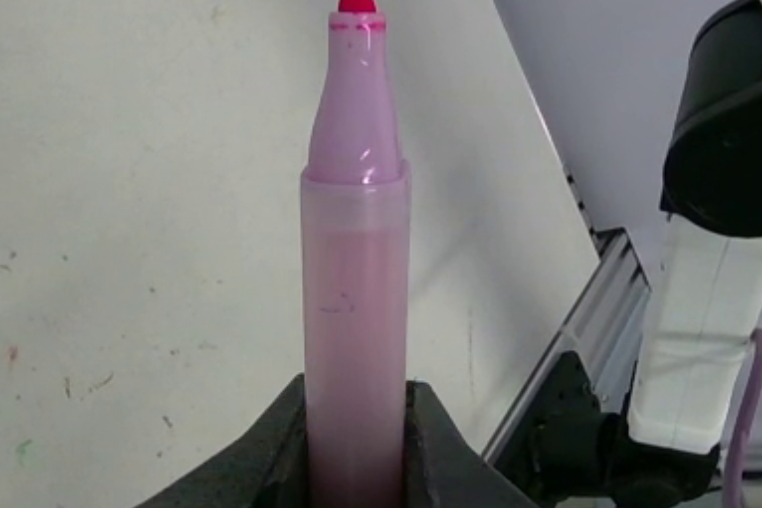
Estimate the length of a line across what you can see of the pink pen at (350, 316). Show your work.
True size ≈ 1.4 cm
Edges: (305, 316), (406, 316)
Size in pixels = 406 − 305 = 101 px
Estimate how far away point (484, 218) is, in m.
0.61
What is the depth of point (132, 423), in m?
0.36
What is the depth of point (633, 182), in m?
0.76
